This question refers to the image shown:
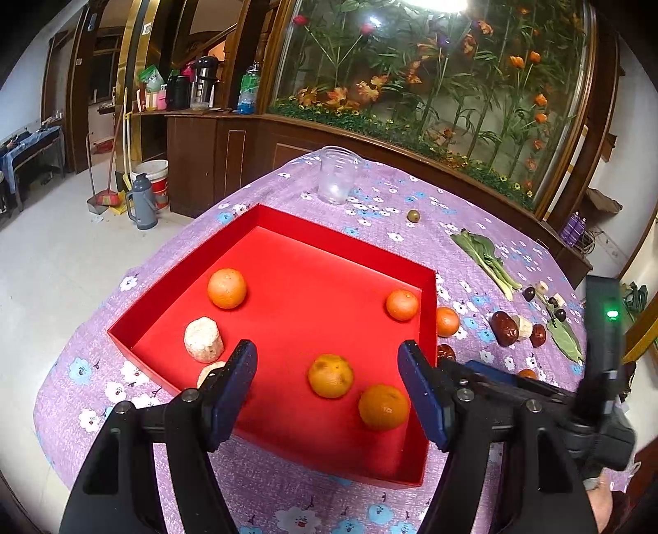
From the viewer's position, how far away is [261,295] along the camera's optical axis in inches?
9.18

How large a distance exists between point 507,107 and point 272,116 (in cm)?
134.5

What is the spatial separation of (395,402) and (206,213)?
31.6cm

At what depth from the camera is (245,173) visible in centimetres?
141.7

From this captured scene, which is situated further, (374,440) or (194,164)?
(194,164)

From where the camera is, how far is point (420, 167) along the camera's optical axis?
3.878ft

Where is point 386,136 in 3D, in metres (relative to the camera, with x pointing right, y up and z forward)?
(0.315, 0.757, 1.195)

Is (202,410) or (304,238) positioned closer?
(202,410)

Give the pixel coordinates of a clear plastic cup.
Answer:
(337, 175)

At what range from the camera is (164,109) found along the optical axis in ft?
3.529

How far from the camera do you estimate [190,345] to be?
0.515 feet

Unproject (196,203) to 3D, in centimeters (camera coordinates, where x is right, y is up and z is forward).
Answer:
(-87.0, 48.3, 145.8)

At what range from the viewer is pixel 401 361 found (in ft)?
0.356

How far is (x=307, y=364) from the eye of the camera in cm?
19.2

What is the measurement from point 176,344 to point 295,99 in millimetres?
1445

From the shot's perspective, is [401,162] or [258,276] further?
[401,162]

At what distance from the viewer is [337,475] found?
0.413 ft

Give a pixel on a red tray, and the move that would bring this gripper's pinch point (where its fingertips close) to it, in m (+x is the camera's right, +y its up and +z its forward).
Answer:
(288,230), offset (-0.049, 0.092, 0.177)

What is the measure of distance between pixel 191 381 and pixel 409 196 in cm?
54.7
